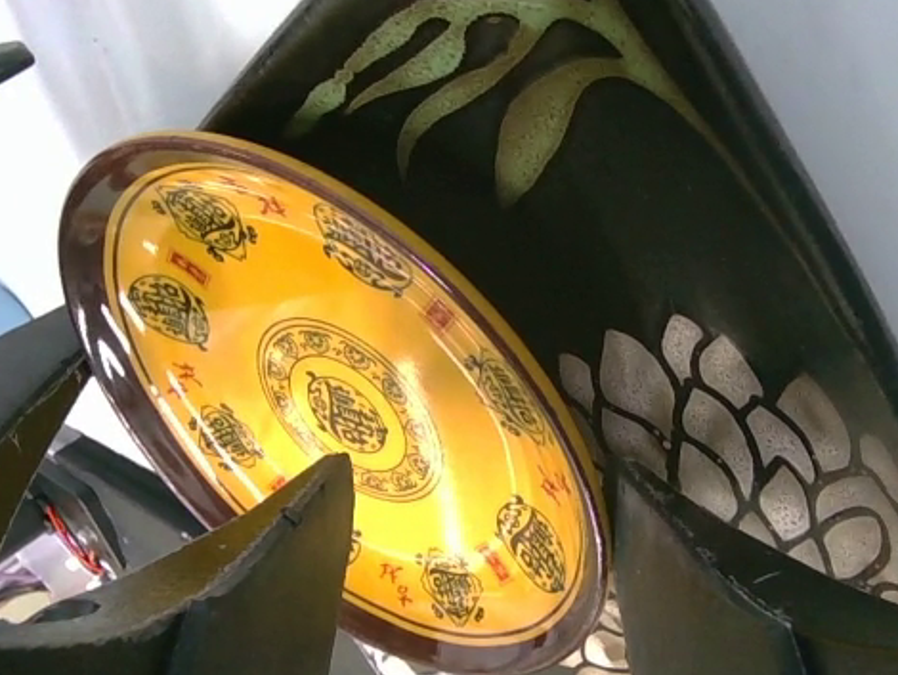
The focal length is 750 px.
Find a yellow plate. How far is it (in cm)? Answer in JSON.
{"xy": [344, 398], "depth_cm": 16.6}
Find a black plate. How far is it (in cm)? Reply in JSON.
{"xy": [725, 301], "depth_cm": 11.3}
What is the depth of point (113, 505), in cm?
43.8
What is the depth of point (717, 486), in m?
0.14
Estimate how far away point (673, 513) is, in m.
0.11
